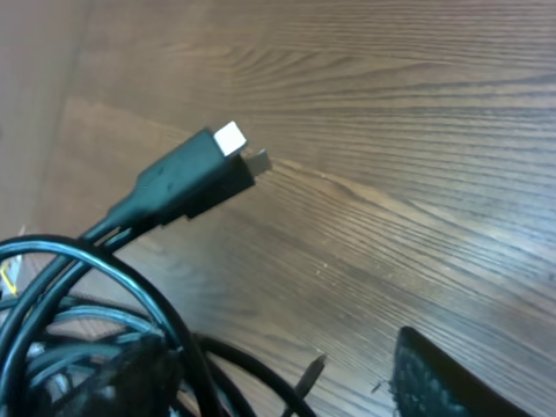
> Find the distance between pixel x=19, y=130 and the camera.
0.773 m.
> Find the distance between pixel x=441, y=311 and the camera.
0.293 m.
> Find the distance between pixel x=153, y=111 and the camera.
0.585 m.
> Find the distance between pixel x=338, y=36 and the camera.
0.387 m.
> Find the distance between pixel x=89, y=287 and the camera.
0.635 m.
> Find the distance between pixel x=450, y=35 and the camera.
0.315 m.
